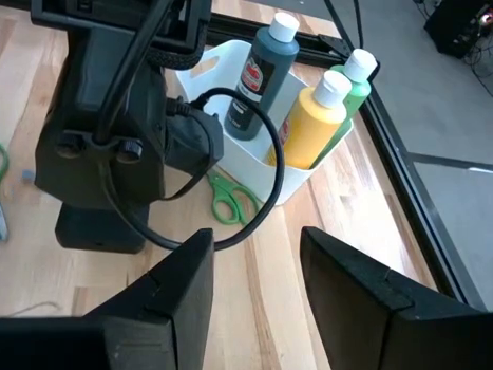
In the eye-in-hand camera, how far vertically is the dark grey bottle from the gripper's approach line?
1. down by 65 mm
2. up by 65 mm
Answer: 2
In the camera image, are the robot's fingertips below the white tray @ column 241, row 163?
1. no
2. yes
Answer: 2
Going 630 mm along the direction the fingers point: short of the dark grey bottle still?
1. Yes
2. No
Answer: 2
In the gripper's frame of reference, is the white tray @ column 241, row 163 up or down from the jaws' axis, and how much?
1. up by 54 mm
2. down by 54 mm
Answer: 2
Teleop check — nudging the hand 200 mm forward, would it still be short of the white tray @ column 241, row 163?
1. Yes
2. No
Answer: 1
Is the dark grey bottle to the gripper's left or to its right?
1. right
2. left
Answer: 1
